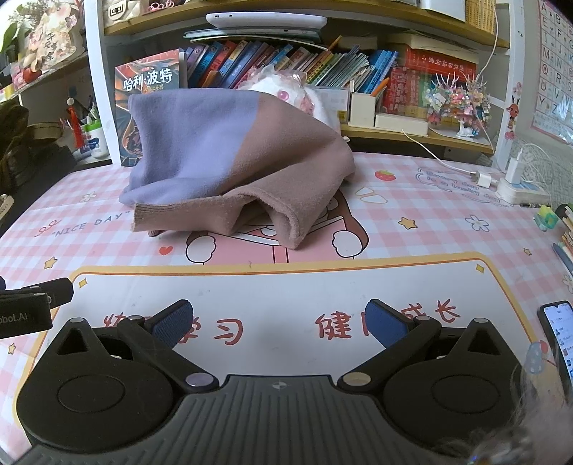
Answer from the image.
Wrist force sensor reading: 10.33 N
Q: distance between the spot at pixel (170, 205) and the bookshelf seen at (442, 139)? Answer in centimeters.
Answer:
56.6 centimetres.
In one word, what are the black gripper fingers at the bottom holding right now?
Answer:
Nothing
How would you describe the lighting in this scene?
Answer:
Bright and fairly even
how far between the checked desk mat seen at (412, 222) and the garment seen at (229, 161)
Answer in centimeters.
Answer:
24.4 centimetres.
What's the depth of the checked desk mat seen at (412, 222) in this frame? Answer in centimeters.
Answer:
31.4 centimetres.
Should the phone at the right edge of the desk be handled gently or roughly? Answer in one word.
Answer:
Gently
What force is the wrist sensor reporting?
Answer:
The wrist sensor is reporting 10.33 N.
